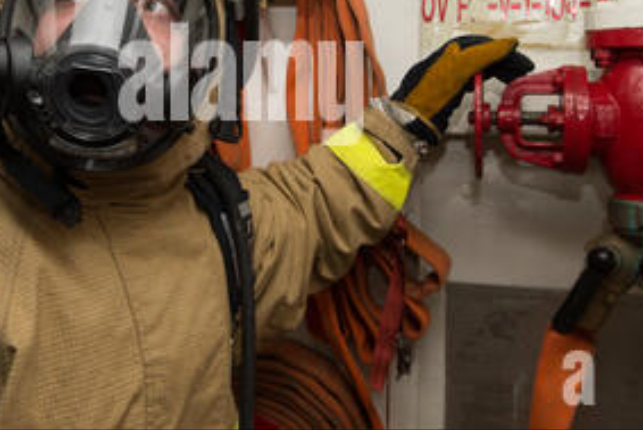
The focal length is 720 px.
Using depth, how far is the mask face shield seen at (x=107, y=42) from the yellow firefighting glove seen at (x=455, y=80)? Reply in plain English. Between the mask face shield seen at (x=107, y=42) and the yellow firefighting glove seen at (x=455, y=80), the distance is 43.7 cm.
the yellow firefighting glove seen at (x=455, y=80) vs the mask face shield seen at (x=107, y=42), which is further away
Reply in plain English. Between the mask face shield seen at (x=107, y=42) and the yellow firefighting glove seen at (x=455, y=80), the one that lies farther from the camera is the yellow firefighting glove.
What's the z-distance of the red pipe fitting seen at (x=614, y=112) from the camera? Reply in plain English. In camera coordinates, the red pipe fitting seen at (x=614, y=112) has a depth of 80.8 cm.
